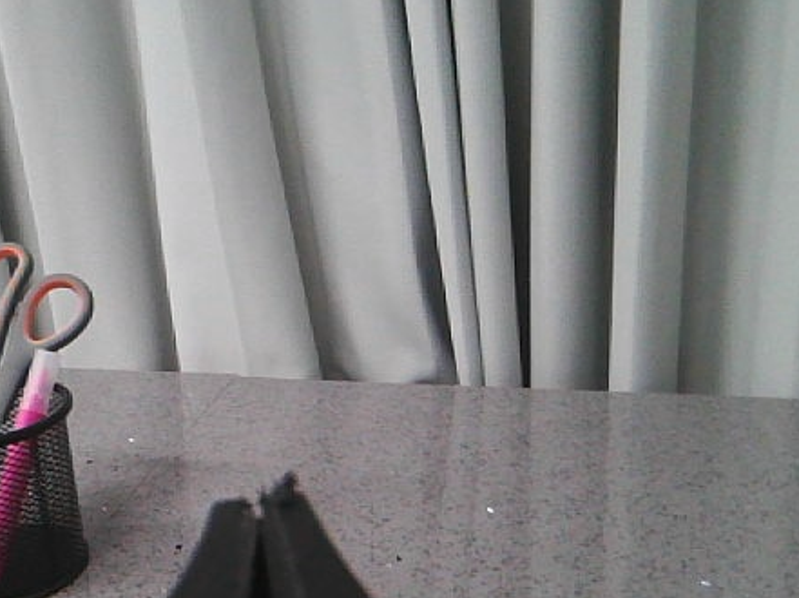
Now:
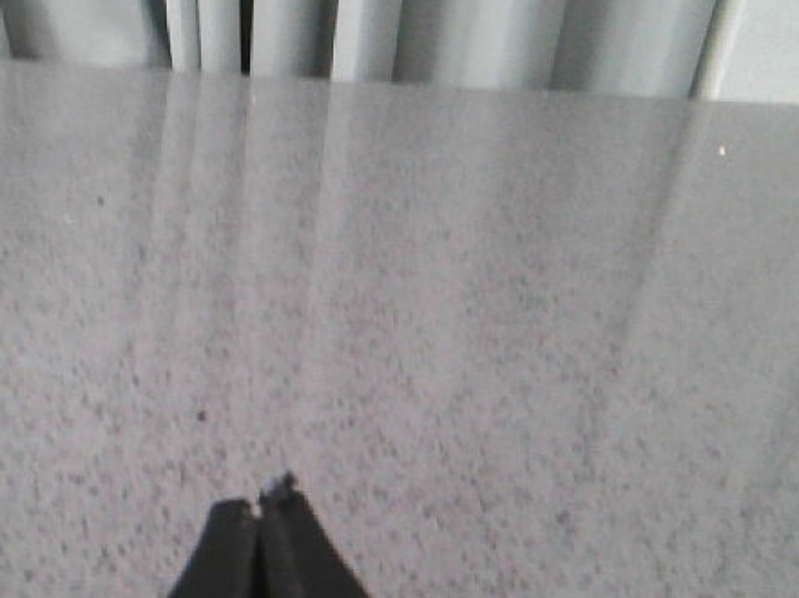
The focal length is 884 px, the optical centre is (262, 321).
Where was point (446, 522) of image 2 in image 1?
out of view
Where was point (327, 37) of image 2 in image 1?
[604, 344]
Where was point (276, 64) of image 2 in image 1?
[555, 377]
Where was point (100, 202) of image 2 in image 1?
[398, 557]
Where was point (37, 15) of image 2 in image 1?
[341, 336]
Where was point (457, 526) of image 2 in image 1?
out of view
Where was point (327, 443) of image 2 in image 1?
out of view
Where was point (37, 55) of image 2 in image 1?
[341, 367]
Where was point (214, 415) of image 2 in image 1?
out of view
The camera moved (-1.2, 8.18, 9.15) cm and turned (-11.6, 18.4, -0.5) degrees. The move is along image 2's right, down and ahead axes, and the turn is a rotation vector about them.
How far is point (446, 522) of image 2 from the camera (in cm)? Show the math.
Same point in image 1: out of view, so can't triangulate
Depth ≈ 22.6 cm
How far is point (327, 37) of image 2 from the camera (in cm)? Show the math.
Same point in image 1: (604, 344)
Lens distortion: small
Without the rotation = (604, 344) rotated by (11.6, -18.4, 0.5) degrees = (307, 168)
Shift in y = 168 − 37 = 131 px
Pixels from centre = 168 − 321 = -153 px
Depth = (focal length × move down − pixels from centre × move ahead) ÷ shift = (884 × 8.18 − (-153) × 9.15) ÷ 131 = (7231.12 − (-1399.95)) ÷ 131 = 8631.07 ÷ 131 = 65.9 cm
